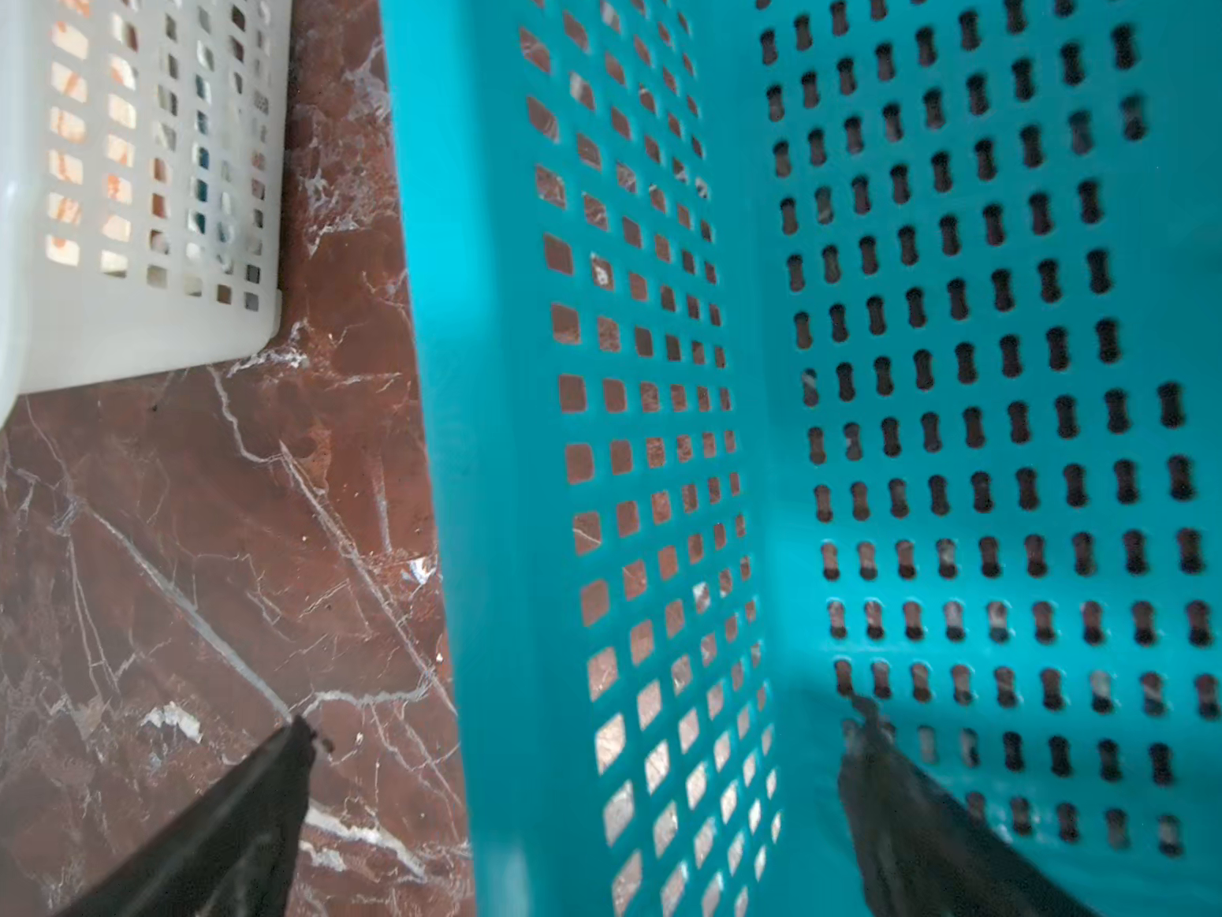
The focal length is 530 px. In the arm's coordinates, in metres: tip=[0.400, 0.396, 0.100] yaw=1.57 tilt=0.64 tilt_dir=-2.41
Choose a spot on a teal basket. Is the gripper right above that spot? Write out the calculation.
Teal basket: pixel (879, 261)
Going straight down, the gripper lands at: (561, 751)
Error right in the picture ≈ 0.055 m
Error up in the picture ≈ 0.095 m
Picture right, in the arm's axes = (cos(yaw), sin(yaw)) = (cos(1.57), sin(1.57)) = (0.001, 1.000)
Picture up, in the arm's axes = (-sin(yaw), cos(yaw)) = (-1.000, 0.001)
Move = error right × picture right + error up × picture up = 0.055 × (0.001, 1.000) + 0.095 × (-1.000, 0.001) = (-0.095, 0.055) m
New position = tip + move = (0.400, 0.396) + (-0.095, 0.055) = (0.305, 0.451) m
Length of the move = √((-0.095)² + 0.055²) = 0.110 m
Lined up (within 0.02 m)? 0.110 ≥ 0.02, so no
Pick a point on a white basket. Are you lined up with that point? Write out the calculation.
White basket: pixel (180, 307)
Going straight down, the gripper lands at: (561, 751)
Error right in the picture ≈ -0.159 m
Error up in the picture ≈ 0.096 m
Picture right, in the arm's axes = (cos(yaw), sin(yaw)) = (cos(1.57), sin(1.57)) = (0.001, 1.000)
Picture up, in the arm's axes = (-sin(yaw), cos(yaw)) = (-1.000, 0.001)
Move = error right × picture right + error up × picture up = -0.159 × (0.001, 1.000) + 0.096 × (-1.000, 0.001) = (-0.096, -0.159) m
New position = tip + move = (0.400, 0.396) + (-0.096, -0.159) = (0.304, 0.237) m
Length of the move = √((-0.096)² + (-0.159)²) = 0.186 m
Lined up (within 0.02 m)? 0.186 ≥ 0.02, so no
